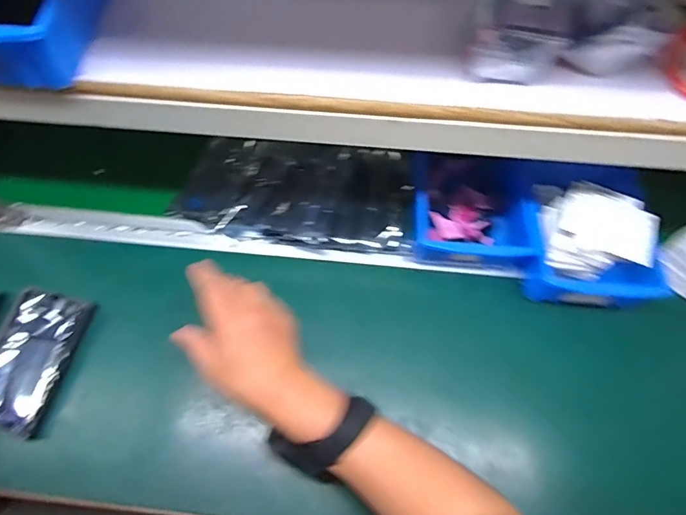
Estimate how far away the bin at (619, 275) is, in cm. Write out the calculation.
Opposite edges: (522, 280), (672, 293)
Physical span ≈ 17.3 cm
Apparent span = √((672 - 522)² + (293 - 280)²) = 151 px
Focal length ≈ 450 px
Distance = focal length · physical span / apparent span = 450 · 17.3 / 151 = 51.6 cm
